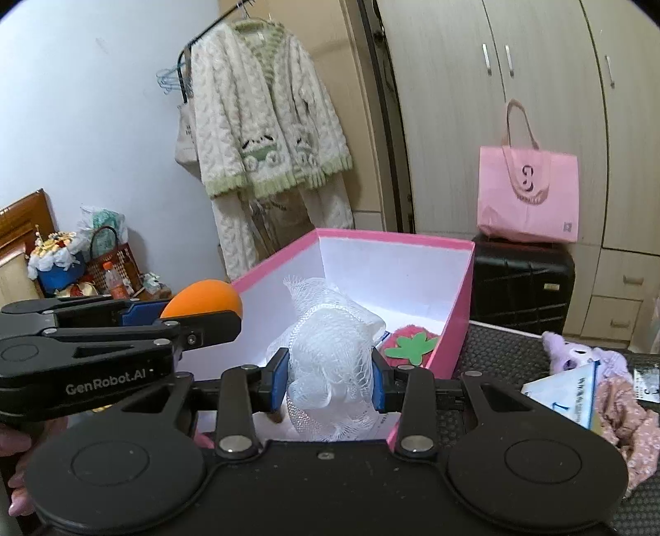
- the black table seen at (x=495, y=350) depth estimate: 11.9 inches.
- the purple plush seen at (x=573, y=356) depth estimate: 8.5 inches.
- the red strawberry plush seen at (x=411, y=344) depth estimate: 11.2 inches.
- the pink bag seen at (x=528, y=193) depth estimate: 27.6 inches.
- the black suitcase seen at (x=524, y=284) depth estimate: 28.7 inches.
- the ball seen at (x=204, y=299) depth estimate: 6.9 inches.
